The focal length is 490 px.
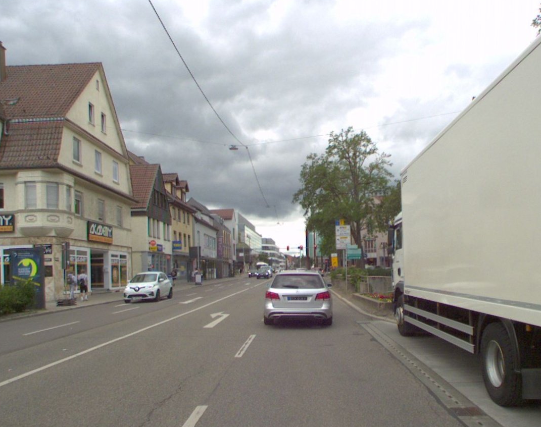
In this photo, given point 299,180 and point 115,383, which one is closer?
point 115,383

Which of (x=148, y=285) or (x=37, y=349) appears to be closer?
(x=37, y=349)

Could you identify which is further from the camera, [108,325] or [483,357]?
[108,325]

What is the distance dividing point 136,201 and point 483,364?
120 ft

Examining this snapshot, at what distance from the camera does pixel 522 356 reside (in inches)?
184

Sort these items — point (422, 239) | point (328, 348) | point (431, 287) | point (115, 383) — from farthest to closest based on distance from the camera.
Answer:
point (328, 348) > point (422, 239) > point (431, 287) > point (115, 383)

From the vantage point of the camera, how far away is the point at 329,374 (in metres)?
6.62

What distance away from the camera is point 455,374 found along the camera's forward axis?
257 inches

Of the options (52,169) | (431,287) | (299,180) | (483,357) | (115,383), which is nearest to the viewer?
(483,357)

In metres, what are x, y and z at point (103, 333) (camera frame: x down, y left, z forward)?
(2.87, 4.00, 11.71)

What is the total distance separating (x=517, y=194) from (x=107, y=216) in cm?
3307

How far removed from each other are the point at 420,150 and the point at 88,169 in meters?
27.8

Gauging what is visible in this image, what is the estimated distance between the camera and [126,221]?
38.5m

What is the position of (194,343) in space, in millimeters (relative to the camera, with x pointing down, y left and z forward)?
(2579, 1513, 9625)

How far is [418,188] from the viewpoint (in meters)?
8.41

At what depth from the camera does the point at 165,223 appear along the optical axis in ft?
165

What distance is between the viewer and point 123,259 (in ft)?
122

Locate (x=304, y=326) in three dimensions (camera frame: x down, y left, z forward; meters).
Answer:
(2.94, -0.88, 12.52)

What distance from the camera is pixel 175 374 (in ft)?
22.5

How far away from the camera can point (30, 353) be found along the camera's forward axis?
9015 millimetres

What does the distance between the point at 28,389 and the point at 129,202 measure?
111ft

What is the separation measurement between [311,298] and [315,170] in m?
40.4

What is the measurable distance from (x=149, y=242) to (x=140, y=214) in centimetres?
259
